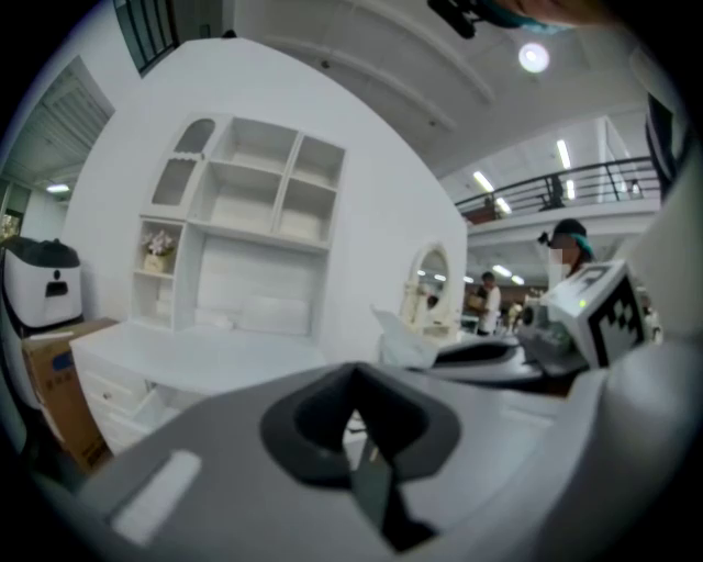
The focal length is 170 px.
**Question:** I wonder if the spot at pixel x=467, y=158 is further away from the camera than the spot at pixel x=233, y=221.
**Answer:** Yes

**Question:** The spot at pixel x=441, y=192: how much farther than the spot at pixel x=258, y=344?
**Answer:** Roughly 2.9 feet

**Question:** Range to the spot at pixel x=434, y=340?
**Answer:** Roughly 3.8 feet

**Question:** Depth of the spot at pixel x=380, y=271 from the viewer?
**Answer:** Roughly 4.0 feet

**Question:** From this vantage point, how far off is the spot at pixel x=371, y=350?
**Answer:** Roughly 3.9 feet

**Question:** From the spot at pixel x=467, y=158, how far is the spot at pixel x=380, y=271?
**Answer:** Roughly 16.0 feet

